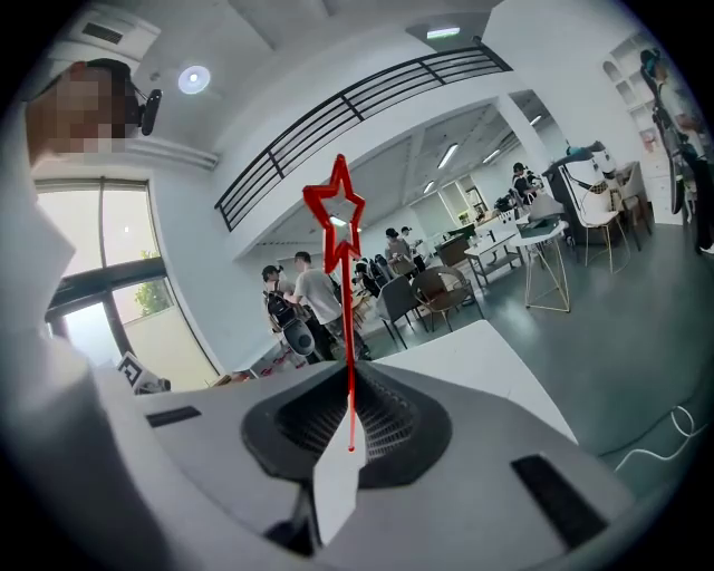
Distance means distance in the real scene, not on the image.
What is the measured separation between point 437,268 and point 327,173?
6.386 ft

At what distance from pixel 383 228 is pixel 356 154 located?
3.002 metres

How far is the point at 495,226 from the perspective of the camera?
11.741 ft

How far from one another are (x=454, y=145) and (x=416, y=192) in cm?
181.2

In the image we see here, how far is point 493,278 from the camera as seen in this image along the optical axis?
7.117 ft

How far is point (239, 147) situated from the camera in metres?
2.527

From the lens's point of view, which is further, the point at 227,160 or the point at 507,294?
the point at 227,160

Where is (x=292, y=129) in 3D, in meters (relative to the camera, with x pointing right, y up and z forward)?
(-1.075, 2.591, 2.181)

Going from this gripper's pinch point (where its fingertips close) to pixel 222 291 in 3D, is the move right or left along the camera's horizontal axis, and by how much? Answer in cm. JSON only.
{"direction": "left", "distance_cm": 231.0}

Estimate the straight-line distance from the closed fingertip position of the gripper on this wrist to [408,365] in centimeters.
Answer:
50.7

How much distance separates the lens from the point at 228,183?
280.2 centimetres

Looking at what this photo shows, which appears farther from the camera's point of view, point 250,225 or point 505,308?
point 250,225

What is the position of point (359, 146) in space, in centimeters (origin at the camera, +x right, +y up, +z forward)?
(4.9, 186.5, 195.0)

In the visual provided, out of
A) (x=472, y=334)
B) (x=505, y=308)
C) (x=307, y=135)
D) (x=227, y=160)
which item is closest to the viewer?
(x=472, y=334)

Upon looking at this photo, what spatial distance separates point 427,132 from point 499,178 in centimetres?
306.2

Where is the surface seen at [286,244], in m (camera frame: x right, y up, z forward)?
(-2.045, 1.097, 4.657)

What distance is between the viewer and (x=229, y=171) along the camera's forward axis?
2734 millimetres

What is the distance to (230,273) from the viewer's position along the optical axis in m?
2.752

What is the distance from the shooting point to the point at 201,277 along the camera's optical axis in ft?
7.245

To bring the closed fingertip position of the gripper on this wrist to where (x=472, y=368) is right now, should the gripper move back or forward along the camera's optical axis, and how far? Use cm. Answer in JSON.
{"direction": "forward", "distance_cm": 25.8}

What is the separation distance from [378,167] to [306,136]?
1523 millimetres

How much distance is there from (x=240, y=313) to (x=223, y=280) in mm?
681

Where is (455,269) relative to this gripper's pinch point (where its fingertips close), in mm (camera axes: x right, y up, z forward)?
(1039, 188, 1492)

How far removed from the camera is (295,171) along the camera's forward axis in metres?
2.207

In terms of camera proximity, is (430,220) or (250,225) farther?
(430,220)

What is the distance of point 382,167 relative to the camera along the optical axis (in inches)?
121.27

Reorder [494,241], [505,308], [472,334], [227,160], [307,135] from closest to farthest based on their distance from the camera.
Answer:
[472,334] < [505,308] < [494,241] < [307,135] < [227,160]
